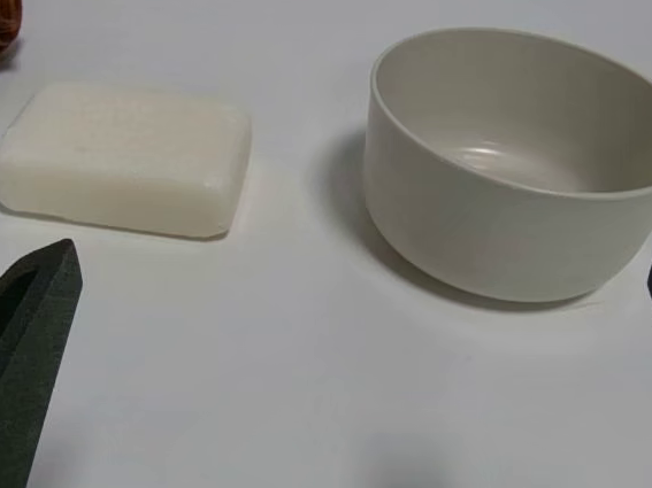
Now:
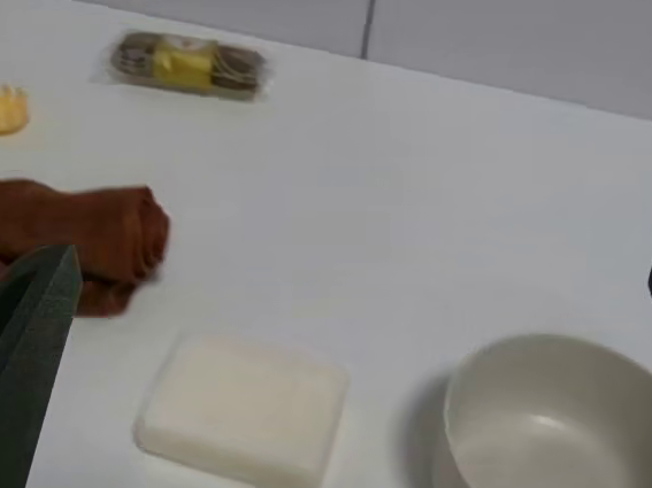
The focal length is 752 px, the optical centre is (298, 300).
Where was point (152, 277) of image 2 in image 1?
[6, 63]
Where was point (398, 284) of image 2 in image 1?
[297, 63]
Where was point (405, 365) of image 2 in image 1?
[316, 126]
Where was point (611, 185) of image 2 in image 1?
out of view
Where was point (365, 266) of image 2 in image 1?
[257, 51]
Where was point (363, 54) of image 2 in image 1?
out of view
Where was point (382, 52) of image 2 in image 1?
out of view
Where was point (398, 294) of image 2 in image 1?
[298, 71]
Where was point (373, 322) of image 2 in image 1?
[273, 93]
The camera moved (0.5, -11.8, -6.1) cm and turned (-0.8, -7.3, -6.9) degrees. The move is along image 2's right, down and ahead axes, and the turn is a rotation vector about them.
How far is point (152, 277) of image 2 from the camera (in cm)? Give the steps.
Same point in image 1: (6, 63)
Lens distortion: small
With the camera's turn undone = (6, 63) rotated by (0.8, 7.3, 6.9) degrees = (140, 34)
Parallax in y = 34 − 277 = -243 px
Pixels from centre = 34 − 300 = -266 px
Depth = (focal length × move down − pixels from centre × move ahead) ÷ parallax = (752 × (-11.8) − (-266) × (-6.1)) ÷ (-243) = (-8873.6 − 1622.6) ÷ (-243) = -10496.2 ÷ (-243) = 43.2 cm
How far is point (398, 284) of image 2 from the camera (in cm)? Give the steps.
Same point in image 1: (297, 63)
Lens distortion: small
With the camera's turn undone = (297, 63) rotated by (0.8, 7.3, 6.9) degrees = (423, 56)
Parallax in y = 56 − 284 = -228 px
Pixels from centre = 56 − 300 = -244 px
Depth = (focal length × move down − pixels from centre × move ahead) ÷ parallax = (752 × (-11.8) − (-244) × (-6.1)) ÷ (-228) = (-8873.6 − 1488.4) ÷ (-228) = -10362 ÷ (-228) = 45.4 cm
